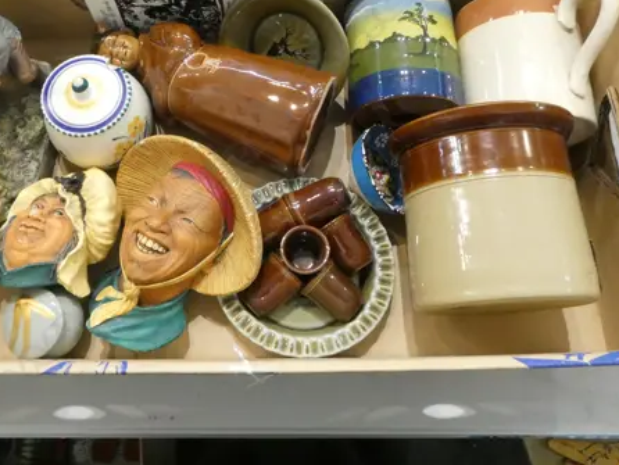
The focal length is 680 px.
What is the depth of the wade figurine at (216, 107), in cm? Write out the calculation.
Edges: (98, 52), (322, 128)
Real size ≈ 19.5 cm
Apparent size = √((322 − 98)² + (128 − 52)²) = 237 px
Distance = focal length × real size ÷ apparent size = 680 × 19.5 ÷ 237 = 55.9 cm
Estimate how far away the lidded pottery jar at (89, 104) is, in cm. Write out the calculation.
Edges: (96, 54), (96, 167)
Real size ≈ 9.3 cm
Apparent size = 167 − 54 = 113 px
Distance = focal length × real size ÷ apparent size = 680 × 9.3 ÷ 113 = 56.0 cm
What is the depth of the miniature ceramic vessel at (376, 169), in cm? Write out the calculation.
Edges: (371, 125), (391, 215)
Real size ≈ 7.1 cm
Apparent size = √((391 − 371)² + (215 − 125)²) = 92 px
Distance = focal length × real size ÷ apparent size = 680 × 7.1 ÷ 92 = 52.5 cm
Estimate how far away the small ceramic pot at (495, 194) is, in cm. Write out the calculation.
Edges: (395, 130), (598, 296)
Real size ≈ 18.8 cm
Apparent size = √((598 − 395)² + (296 − 130)²) = 262 px
Distance = focal length × real size ÷ apparent size = 680 × 18.8 ÷ 262 = 48.8 cm
